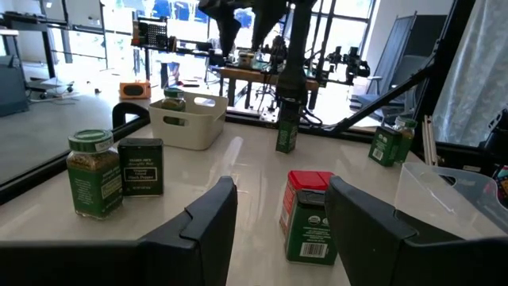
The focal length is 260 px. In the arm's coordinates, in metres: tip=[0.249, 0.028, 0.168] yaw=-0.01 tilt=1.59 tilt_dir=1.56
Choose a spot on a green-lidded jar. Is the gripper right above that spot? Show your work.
Green-lidded jar: pixel (92, 158)
Where the gripper would land: below the picture
Gap right in the picture ≈ -0.214 m
Gap up in the picture ≈ 0.212 m
Picture right, in the arm's axes = (cos(yaw), sin(yaw)) = (cos(-0.01), sin(-0.01)) = (1.000, -0.010)
Picture up, in the arm's axes = (-sin(yaw), cos(yaw)) = (0.010, 1.000)
Move = gap right × picture right + gap up × picture up = -0.214 × (1.000, -0.010) + 0.212 × (0.010, 1.000) = (-0.212, 0.214) m
Goal = tip + move = (0.249, 0.028) + (-0.212, 0.214) = (0.037, 0.242) m
Length of the move = √((-0.212)² + 0.214²) = 0.301 m
Lined up (within 0.02 m)? 0.301 ≥ 0.02, so no
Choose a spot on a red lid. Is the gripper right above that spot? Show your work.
Red lid: pixel (311, 179)
Where the gripper would land: below the picture
Gap right in the picture ≈ 0.069 m
Gap up in the picture ≈ 0.195 m
Picture right, in the arm's axes = (cos(yaw), sin(yaw)) = (cos(-0.01), sin(-0.01)) = (1.000, -0.010)
Picture up, in the arm's axes = (-sin(yaw), cos(yaw)) = (0.010, 1.000)
Move = gap right × picture right + gap up × picture up = 0.069 × (1.000, -0.010) + 0.195 × (0.010, 1.000) = (0.071, 0.194) m
Goal = tip + move = (0.249, 0.028) + (0.071, 0.194) = (0.320, 0.222) m
Length of the move = √(0.071² + 0.194²) = 0.207 m
Lined up (within 0.02 m)? 0.207 ≥ 0.02, so no
